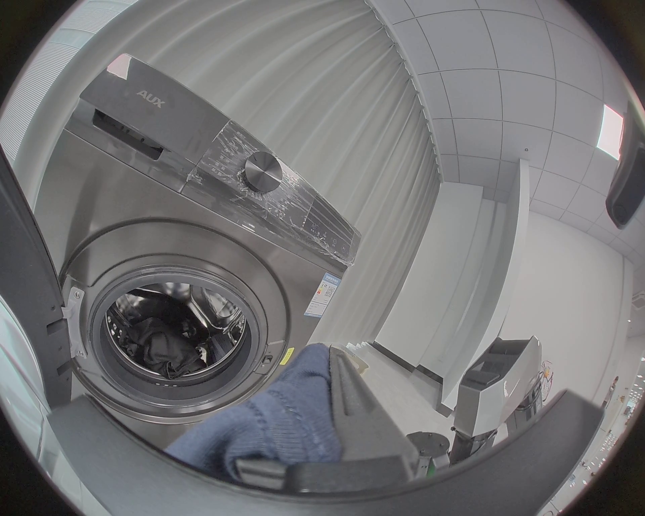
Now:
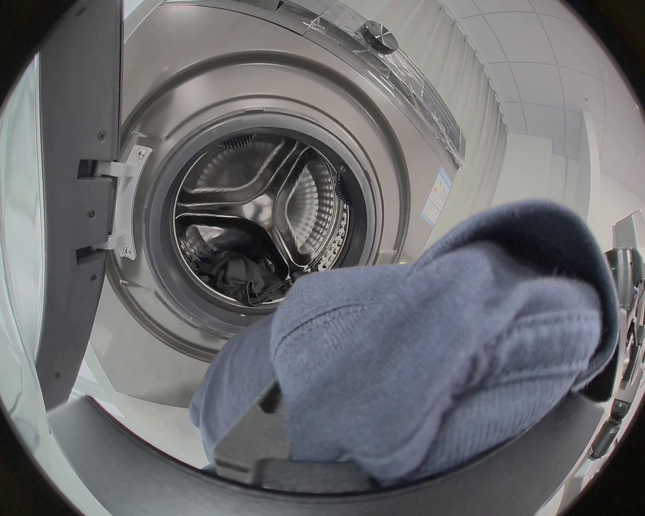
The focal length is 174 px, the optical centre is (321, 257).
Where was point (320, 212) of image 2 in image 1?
hidden
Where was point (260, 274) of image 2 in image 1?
[179, 348]
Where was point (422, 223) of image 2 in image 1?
[307, 319]
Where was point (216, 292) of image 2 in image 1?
[144, 369]
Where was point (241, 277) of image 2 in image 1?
[163, 352]
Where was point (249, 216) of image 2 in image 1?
[169, 290]
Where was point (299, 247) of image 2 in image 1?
[218, 312]
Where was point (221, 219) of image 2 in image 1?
[146, 292]
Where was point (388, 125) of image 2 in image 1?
[264, 260]
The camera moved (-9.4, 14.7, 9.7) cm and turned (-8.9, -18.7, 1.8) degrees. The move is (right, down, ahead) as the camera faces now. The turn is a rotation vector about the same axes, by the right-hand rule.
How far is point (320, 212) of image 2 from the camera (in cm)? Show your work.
Match in image 1: hidden, so can't triangulate
Depth: about 56.3 cm
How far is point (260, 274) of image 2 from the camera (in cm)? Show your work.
Match in image 1: (179, 348)
Lens distortion: too large to triangulate
Depth: about 38.0 cm
